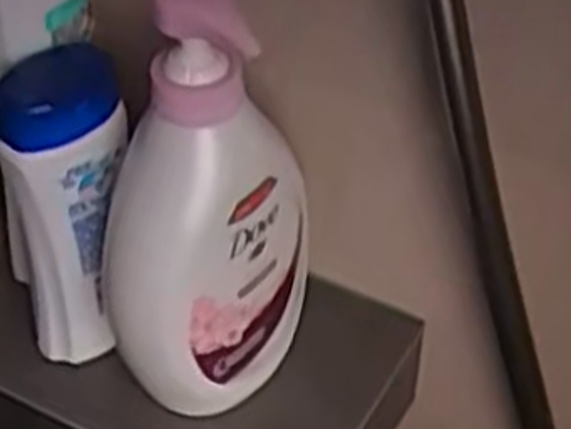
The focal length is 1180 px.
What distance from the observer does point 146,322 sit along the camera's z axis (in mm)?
513

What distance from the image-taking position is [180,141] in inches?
18.34

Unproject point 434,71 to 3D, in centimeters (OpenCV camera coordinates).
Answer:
(6.0, -5.8, 47.3)

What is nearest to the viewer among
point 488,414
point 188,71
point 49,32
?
point 188,71

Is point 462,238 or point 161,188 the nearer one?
point 161,188

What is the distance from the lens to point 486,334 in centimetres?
58.0

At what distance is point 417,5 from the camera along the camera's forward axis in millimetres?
453

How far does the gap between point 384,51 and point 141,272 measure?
13.9 cm

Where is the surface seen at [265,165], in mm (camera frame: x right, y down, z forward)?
(-8, -21, 491)

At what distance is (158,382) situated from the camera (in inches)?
20.98

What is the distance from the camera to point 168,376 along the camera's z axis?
20.59 inches

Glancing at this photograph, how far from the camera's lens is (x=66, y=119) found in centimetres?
48.3

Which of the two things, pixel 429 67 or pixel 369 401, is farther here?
pixel 369 401

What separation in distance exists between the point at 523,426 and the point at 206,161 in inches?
9.31

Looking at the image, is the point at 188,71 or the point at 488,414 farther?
the point at 488,414

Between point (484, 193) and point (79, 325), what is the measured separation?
0.199m

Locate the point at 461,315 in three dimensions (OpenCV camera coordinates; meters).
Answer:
(0.085, 0.049, 0.580)

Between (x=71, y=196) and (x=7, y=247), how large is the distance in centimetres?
10.7

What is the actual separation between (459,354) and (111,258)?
195 mm

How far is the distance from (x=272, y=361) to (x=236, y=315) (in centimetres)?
6.1

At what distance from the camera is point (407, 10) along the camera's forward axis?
0.462 metres

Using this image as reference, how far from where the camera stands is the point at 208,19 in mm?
418

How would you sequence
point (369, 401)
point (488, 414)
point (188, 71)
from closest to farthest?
point (188, 71) → point (369, 401) → point (488, 414)
